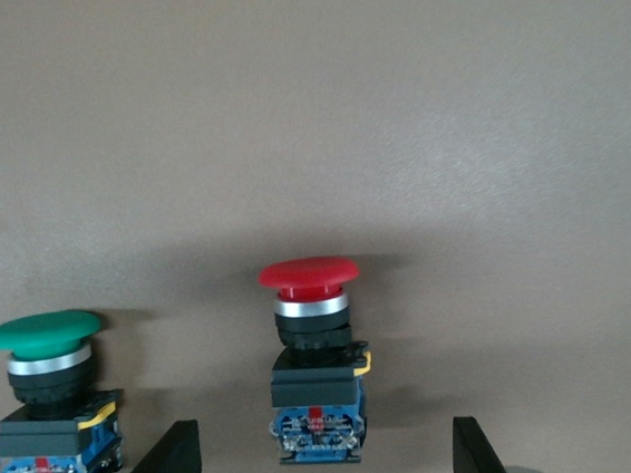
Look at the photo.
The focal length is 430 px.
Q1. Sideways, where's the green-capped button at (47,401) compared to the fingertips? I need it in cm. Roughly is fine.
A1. left by 12 cm

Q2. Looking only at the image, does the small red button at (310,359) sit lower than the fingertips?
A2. no

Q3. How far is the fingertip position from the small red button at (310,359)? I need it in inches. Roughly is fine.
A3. about 1 in

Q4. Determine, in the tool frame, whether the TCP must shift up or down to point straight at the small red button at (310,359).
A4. up

